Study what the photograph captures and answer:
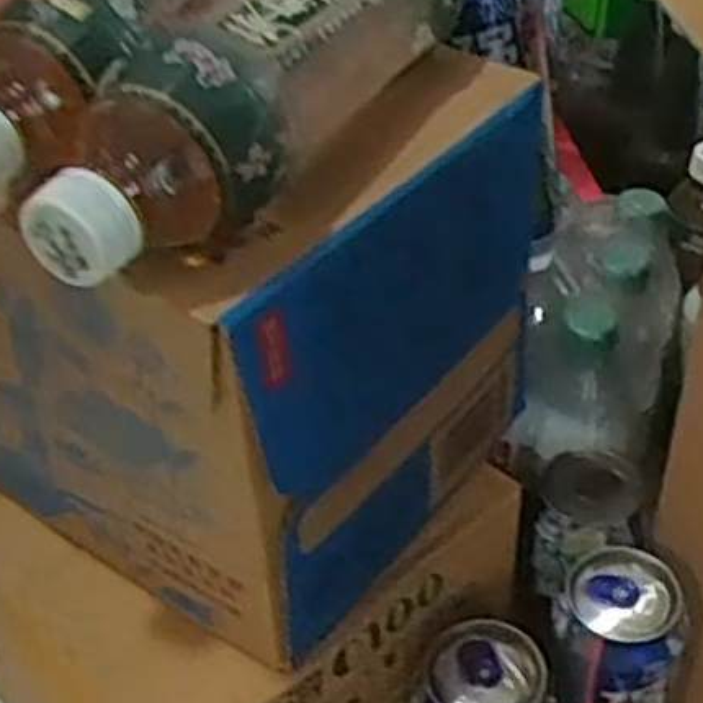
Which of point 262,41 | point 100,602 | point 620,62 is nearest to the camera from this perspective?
point 262,41

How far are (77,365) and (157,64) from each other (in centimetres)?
12.9

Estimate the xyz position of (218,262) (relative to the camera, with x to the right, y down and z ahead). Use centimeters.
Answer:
(-4.3, -2.9, 36.5)

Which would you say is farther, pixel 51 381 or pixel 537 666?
pixel 537 666

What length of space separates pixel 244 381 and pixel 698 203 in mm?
491

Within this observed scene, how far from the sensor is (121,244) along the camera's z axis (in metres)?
0.321

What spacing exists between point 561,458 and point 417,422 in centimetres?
15.4

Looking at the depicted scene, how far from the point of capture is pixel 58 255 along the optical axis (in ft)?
1.060

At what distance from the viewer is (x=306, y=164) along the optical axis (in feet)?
1.190

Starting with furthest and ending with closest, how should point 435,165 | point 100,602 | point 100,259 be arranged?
point 100,602 → point 435,165 → point 100,259

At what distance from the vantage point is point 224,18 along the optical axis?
0.355 m

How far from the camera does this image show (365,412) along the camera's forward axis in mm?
427

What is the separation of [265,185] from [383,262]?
0.067 m

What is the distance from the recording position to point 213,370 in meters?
0.359

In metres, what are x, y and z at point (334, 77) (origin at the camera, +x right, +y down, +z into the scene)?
(-0.006, -0.090, 0.368)

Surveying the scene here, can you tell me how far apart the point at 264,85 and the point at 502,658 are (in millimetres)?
290

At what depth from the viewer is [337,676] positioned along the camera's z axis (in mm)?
492

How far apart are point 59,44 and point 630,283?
356mm

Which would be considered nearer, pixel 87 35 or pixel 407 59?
pixel 87 35

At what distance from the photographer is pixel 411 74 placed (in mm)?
415

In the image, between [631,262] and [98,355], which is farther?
[631,262]

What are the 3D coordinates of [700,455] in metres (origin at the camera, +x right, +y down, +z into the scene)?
(0.166, 0.050, 0.527)

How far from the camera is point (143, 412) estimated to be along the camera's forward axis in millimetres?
406
